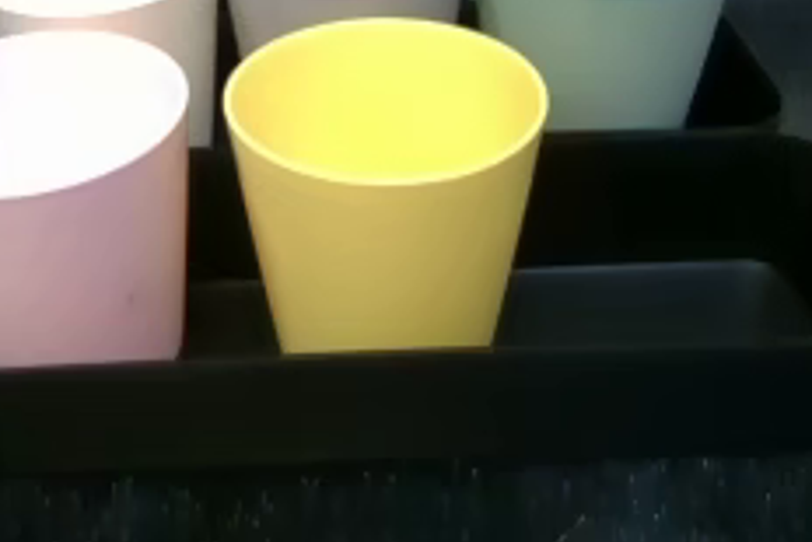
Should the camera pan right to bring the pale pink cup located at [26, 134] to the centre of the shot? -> no
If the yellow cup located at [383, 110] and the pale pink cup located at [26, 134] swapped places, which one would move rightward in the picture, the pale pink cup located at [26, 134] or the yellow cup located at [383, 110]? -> the pale pink cup
